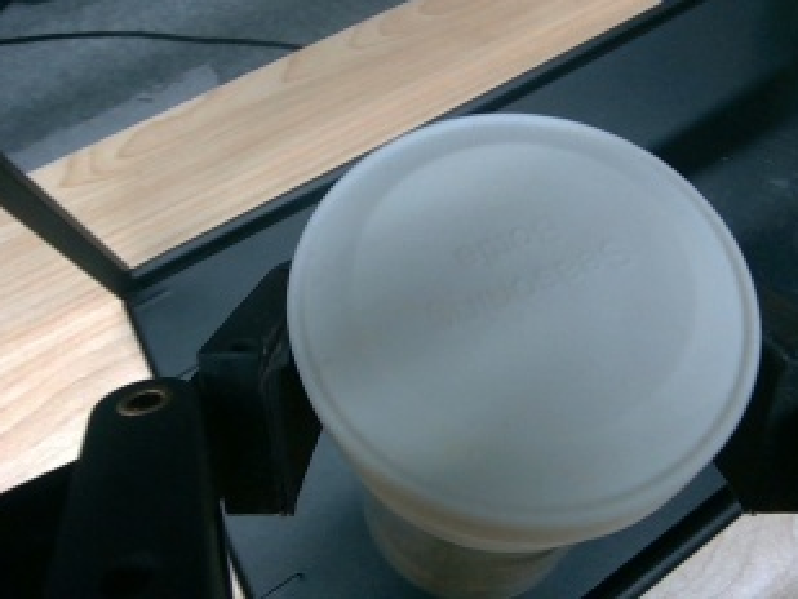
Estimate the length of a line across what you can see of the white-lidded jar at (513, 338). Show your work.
Real span ≈ 6.4 cm
Edge pixels: (329, 431), (729, 231)
Span in the image = √((729 − 329)² + (431 − 231)²) = 447 px
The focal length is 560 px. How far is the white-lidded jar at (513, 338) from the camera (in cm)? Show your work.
Depth = focal length × real span / span in the image = 560 × 6.4 / 447 = 8.0 cm
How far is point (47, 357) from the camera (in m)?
0.266
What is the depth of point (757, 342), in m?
0.077
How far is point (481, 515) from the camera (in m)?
0.066
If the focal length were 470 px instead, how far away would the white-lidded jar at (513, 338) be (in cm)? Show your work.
Depth = focal length × real span / span in the image = 470 × 6.4 / 447 = 6.7 cm
